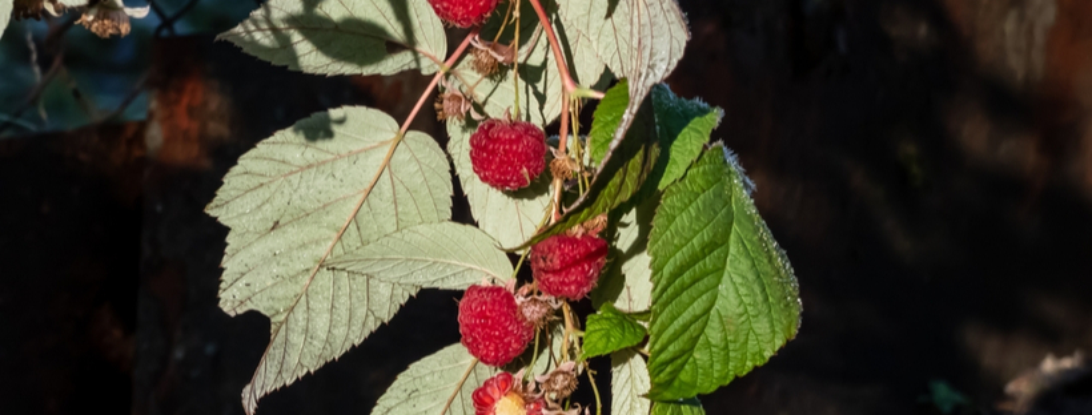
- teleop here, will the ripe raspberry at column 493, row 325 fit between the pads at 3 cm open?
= Yes.
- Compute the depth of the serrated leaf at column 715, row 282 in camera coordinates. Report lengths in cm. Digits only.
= 22.7
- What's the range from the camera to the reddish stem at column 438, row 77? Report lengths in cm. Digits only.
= 25.7
